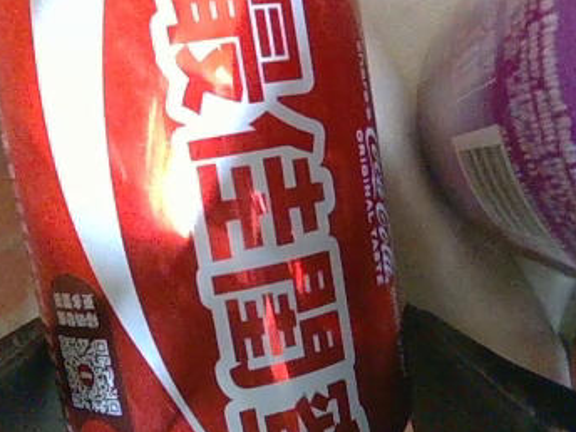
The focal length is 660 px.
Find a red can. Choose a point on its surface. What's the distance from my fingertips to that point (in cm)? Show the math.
Where the fingertips would meet: pixel (237, 324), depth ≈ 14.9 cm
Red can: pixel (208, 206), depth ≈ 9.9 cm
Ahead = object depth − fingertip depth = 9.9 − 14.9 = -5.0 cm
Right of the fingertips ≈ -0.4 cm
Down from the fingertips ≈ -2.4 cm
Straight-line distance = √(ahead² + right² + down²) = √((-5.0)² + (-0.4)² + (-2.4)²) = 5.6 cm
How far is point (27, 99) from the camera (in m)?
0.102
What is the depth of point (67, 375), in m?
0.113
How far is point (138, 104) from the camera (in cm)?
9.6
